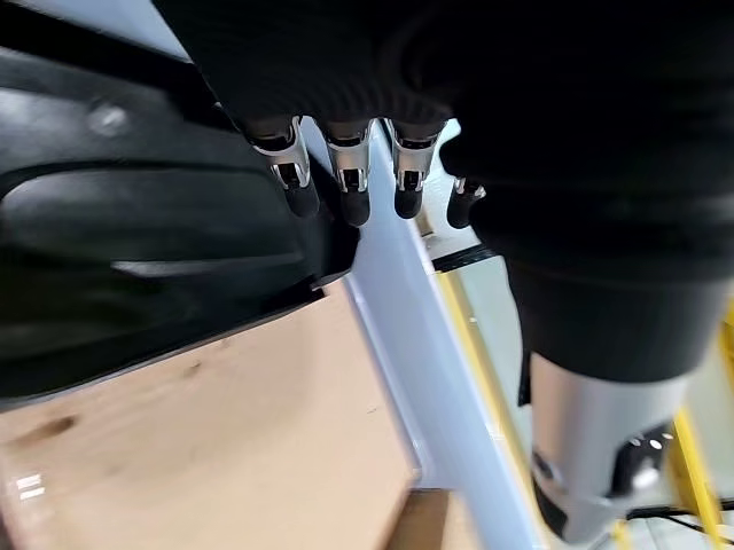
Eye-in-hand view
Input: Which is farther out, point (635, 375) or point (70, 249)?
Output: point (70, 249)
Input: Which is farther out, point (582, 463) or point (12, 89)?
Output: point (12, 89)
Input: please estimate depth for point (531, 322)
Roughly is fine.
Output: ~0.08 m
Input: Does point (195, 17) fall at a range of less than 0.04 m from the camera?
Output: no
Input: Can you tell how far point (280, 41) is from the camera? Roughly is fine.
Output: ~0.07 m
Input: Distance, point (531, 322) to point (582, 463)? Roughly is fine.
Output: ~0.04 m
